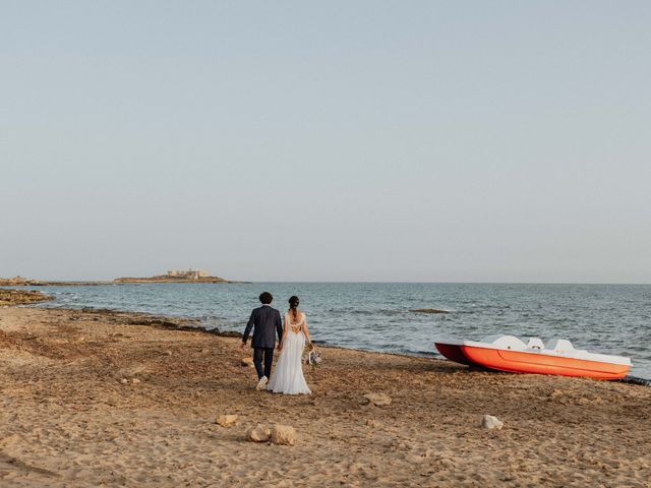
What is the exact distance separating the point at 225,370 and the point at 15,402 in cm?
550

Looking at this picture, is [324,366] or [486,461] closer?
[486,461]

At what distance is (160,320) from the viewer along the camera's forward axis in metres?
35.5

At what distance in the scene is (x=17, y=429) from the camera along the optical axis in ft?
25.8

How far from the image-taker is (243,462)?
6.77 meters

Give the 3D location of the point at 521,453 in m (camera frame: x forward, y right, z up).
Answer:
(7.41, 2.48, -2.66)

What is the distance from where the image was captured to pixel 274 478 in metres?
6.22

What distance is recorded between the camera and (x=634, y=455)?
7.47m

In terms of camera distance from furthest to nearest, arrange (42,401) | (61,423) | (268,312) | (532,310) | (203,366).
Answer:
(532,310), (203,366), (268,312), (42,401), (61,423)

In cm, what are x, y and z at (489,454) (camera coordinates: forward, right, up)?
(731, 205, -263)

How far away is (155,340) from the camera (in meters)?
22.6

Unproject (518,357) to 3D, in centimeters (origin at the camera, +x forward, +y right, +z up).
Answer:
(1511, 497, -293)

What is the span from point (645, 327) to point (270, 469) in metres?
38.0

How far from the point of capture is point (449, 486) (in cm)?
610

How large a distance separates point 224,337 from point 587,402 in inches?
696

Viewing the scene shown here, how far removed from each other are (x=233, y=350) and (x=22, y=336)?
27.3 feet

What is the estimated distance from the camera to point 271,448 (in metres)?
7.34

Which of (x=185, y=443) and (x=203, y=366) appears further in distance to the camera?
(x=203, y=366)

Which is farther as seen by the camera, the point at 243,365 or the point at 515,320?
the point at 515,320

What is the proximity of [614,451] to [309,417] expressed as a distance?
173 inches

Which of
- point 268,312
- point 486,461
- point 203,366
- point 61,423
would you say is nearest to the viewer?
point 486,461

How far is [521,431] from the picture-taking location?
28.7 feet

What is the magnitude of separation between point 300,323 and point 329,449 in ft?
13.1
